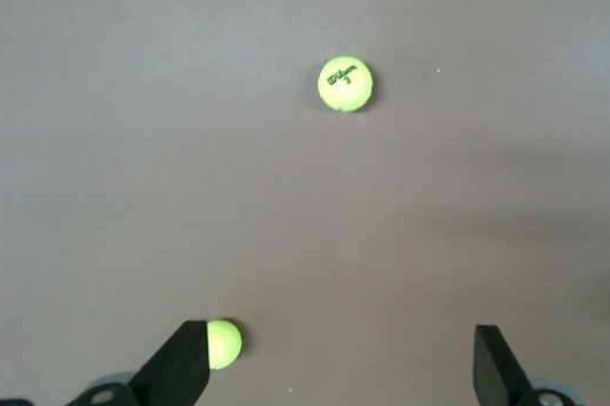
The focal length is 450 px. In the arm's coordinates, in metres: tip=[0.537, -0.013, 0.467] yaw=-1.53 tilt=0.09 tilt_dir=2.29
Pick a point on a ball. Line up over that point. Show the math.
Ball: pixel (345, 82)
Spot straight below the gripper: (386, 175)
Error right in the picture ≈ -0.046 m
Error up in the picture ≈ 0.124 m
Picture right, in the arm's axes = (cos(yaw), sin(yaw)) = (cos(-1.53), sin(-1.53)) = (0.041, -0.999)
Picture up, in the arm's axes = (-sin(yaw), cos(yaw)) = (0.999, 0.041)
Move = error right × picture right + error up × picture up = -0.046 × (0.041, -0.999) + 0.124 × (0.999, 0.041) = (0.122, 0.051) m
Goal = tip + move = (0.537, -0.013) + (0.122, 0.051) = (0.659, 0.038) m
Distance to move = √(0.122² + 0.051²) = 0.132 m
Lined up to begin with (within 0.02 m)? 0.132 ≥ 0.02, so no
